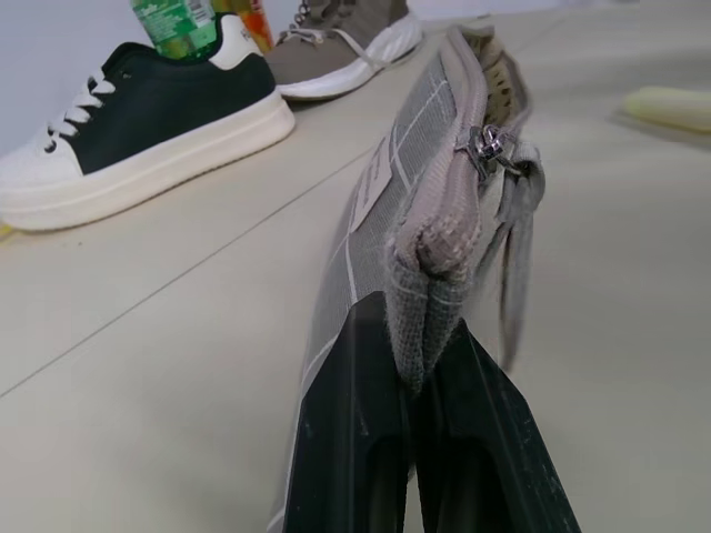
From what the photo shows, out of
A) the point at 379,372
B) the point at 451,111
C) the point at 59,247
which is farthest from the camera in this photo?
the point at 59,247

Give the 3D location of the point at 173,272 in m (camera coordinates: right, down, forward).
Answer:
(-0.109, 0.002, 0.266)

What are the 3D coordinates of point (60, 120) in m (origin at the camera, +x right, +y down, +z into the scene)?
(-0.237, -0.121, 0.351)

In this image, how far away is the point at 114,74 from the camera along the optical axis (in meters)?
0.345

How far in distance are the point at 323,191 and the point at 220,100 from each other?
0.467 ft

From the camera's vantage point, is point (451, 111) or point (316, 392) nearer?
point (316, 392)

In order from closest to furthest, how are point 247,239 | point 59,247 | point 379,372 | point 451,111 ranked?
1. point 379,372
2. point 451,111
3. point 247,239
4. point 59,247

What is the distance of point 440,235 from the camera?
61 mm

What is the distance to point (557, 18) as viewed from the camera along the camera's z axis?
1.727 feet

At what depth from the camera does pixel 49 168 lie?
0.339 m

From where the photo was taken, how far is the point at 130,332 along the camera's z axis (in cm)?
22.8

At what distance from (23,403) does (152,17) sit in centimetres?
30.0

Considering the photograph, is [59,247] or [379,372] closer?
[379,372]

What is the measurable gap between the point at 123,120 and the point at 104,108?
0.016 metres

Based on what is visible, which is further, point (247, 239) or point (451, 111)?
point (247, 239)

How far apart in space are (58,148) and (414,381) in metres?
0.381

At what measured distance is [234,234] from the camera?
28.4 cm

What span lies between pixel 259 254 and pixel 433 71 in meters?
0.157

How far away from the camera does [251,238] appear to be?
0.908 feet

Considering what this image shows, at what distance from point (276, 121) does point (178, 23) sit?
107 millimetres

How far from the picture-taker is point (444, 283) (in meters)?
0.063

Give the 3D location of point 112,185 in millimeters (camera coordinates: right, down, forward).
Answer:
(-194, -67, 350)

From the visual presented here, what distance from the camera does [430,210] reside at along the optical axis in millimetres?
64
